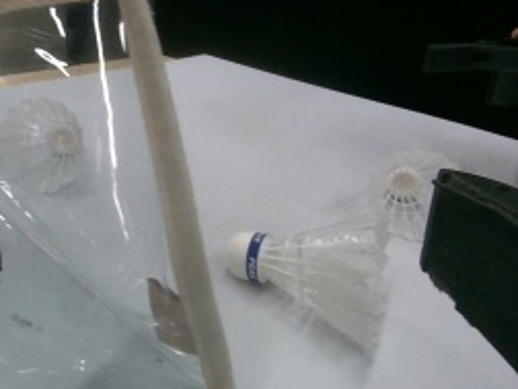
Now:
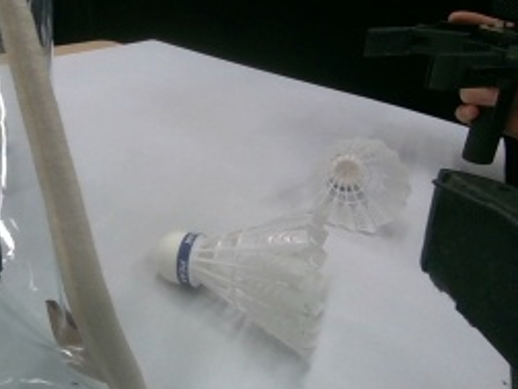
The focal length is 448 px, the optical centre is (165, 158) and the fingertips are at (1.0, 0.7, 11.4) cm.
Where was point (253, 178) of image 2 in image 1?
[311, 187]
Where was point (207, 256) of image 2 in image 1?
[275, 254]
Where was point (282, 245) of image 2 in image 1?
[349, 244]
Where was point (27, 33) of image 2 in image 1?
[154, 51]
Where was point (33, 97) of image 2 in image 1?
[156, 103]
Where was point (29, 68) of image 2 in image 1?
[154, 79]
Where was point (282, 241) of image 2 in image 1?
[349, 241]
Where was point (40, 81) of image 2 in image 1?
[162, 89]
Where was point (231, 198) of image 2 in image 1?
[290, 205]
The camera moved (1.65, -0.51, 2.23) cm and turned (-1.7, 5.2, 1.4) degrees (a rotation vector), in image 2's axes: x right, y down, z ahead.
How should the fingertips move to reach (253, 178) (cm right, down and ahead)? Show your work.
Match in image 1: (311, 187)
Lens distortion: small
Corrected for the turn = (311, 187) rotated by (1.7, -5.2, -1.4) degrees = (268, 170)
Disparity in x = 268 - 253 = 15 px
Pixels from centre = 268 - 165 = 103 px
Depth = (focal length × move right - pixels from centre × move ahead) / disparity = (448 × 1.65 - 103 × 2.23) / 15 = (739.2 - 229.69) / 15 = 509.51 / 15 = 34.0 cm
Right of the camera = (x - centre x) × depth / focal length = (253 - 165) × 34.0 / 448 = 6.7 cm
Down from the camera = (y - centre y) × depth / focal length = (178 - 158) × 34.0 / 448 = 1.5 cm
Offset = (right, down, depth) - fingertips = (6.7, 1.5, 34.0) - (1.0, 0.7, 11.4) = (5.7, 0.8, 22.6) cm
Between the fingers? no
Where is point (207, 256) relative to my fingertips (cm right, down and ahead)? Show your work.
Match in image 1: (275, 254)
Lens distortion: small
Corrected for the turn = (275, 254) rotated by (1.7, -5.2, -1.4) degrees = (234, 236)
Disparity in x = 234 - 207 = 27 px
Pixels from centre = 234 - 165 = 69 px
Depth = (focal length × move right - pixels from centre × move ahead) / disparity = (448 × 1.65 - 69 × 2.23) / 27 = (739.2 - 153.87) / 27 = 585.33 / 27 = 21.7 cm
Right of the camera = (x - centre x) × depth / focal length = (207 - 165) × 21.7 / 448 = 2.0 cm
Down from the camera = (y - centre y) × depth / focal length = (256 - 158) × 21.7 / 448 = 4.7 cm
Offset = (right, down, depth) - fingertips = (2.0, 4.7, 21.7) - (1.0, 0.7, 11.4) = (1.0, 4.0, 10.3) cm
Between the fingers? no
